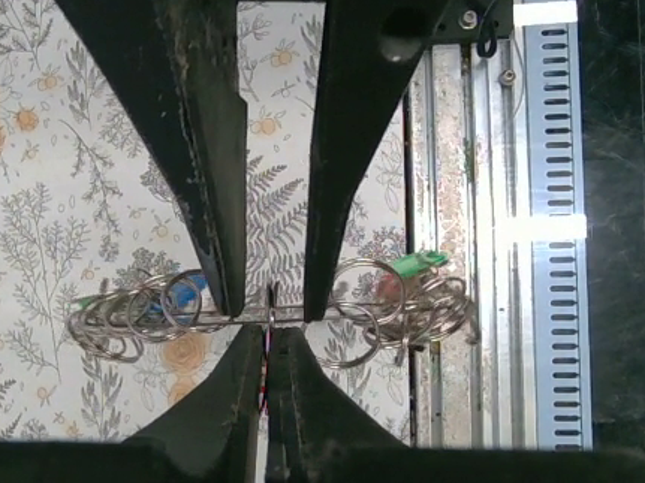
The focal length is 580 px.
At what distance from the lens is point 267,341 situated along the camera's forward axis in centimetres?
12.8

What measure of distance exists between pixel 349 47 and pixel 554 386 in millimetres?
423

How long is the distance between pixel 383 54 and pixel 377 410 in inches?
15.69

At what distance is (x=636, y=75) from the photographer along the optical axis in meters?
0.468

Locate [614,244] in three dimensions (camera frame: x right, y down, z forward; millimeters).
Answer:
(221, 3, 459)

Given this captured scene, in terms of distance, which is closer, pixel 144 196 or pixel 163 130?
pixel 163 130

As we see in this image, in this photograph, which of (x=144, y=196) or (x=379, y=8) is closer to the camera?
(x=379, y=8)

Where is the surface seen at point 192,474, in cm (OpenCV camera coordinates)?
(-0.9, 1.7, 4.1)

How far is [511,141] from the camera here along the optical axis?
1.535 ft

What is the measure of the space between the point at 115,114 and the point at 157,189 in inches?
2.92

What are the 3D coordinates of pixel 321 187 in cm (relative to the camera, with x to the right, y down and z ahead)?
(0.0, -1.0, 11.4)

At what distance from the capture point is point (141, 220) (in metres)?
0.474

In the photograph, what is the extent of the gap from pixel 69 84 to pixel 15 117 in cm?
5.6

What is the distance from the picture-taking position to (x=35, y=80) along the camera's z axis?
48.7 cm

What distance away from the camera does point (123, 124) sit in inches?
18.93

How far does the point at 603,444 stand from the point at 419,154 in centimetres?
26.1

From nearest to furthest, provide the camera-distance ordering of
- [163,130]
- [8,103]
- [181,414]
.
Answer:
[181,414], [163,130], [8,103]

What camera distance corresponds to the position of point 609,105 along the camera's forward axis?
1.533 ft

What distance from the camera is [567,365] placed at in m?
0.452

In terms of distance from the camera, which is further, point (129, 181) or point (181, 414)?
point (129, 181)

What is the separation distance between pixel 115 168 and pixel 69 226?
63 millimetres

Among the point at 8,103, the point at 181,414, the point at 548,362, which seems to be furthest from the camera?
the point at 8,103

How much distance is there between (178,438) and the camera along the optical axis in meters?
0.074
